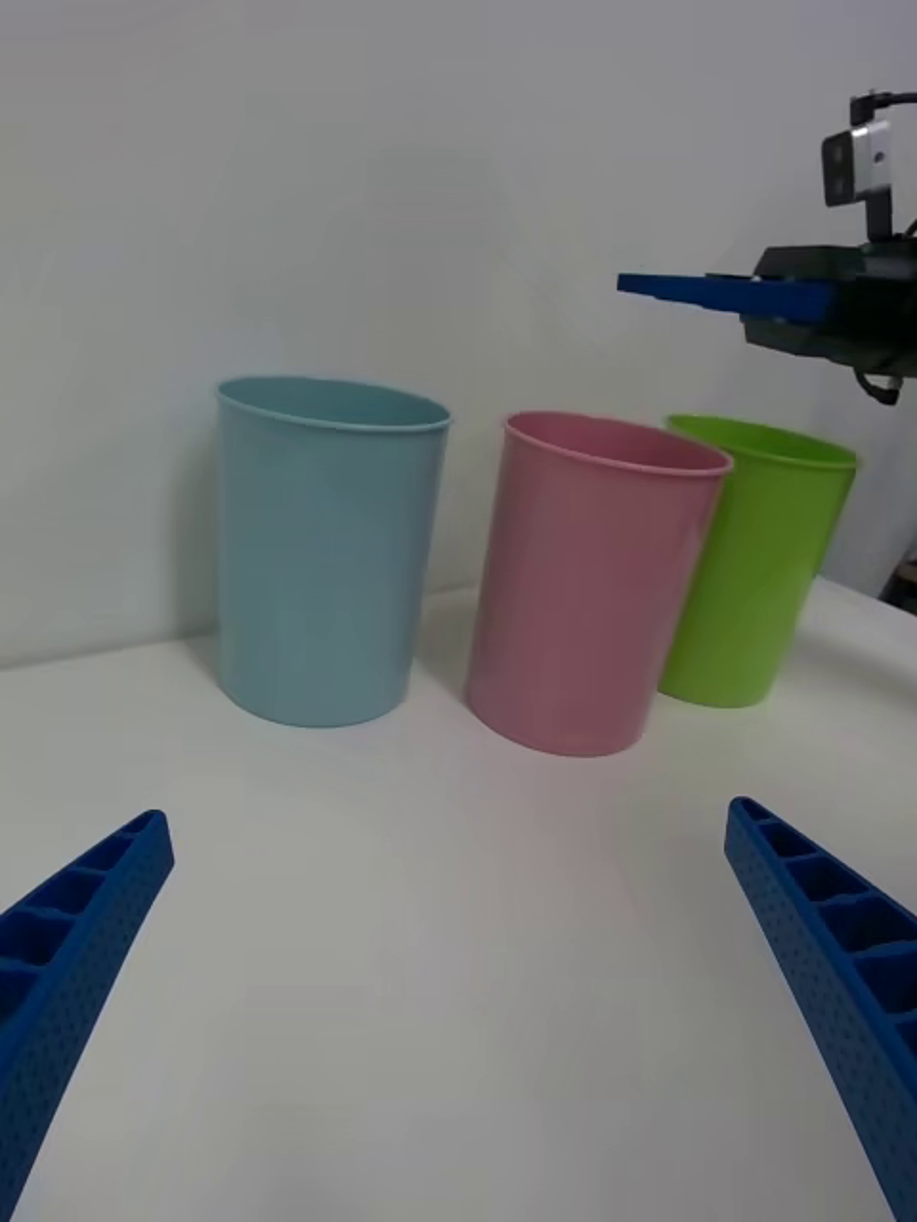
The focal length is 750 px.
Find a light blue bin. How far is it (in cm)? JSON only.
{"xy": [325, 524], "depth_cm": 44.3}
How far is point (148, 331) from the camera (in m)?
0.489
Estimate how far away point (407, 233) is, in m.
0.567
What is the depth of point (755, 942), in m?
0.402
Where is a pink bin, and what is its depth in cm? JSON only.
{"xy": [591, 558], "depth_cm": 47.1}
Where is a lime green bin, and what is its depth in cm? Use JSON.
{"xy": [778, 516], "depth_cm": 56.8}
